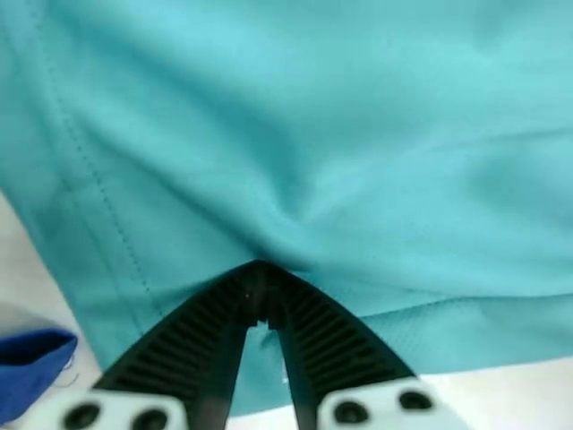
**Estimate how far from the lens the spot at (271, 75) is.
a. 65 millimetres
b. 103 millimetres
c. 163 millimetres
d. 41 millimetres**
b

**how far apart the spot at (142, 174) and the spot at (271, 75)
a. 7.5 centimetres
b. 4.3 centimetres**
b

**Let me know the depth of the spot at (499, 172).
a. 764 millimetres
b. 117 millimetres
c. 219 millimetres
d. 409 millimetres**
b

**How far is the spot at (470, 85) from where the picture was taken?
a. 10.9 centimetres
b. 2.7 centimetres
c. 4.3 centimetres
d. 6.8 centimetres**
a

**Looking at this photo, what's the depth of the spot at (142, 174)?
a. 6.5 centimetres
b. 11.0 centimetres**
b

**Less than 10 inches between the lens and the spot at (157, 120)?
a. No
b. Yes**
b

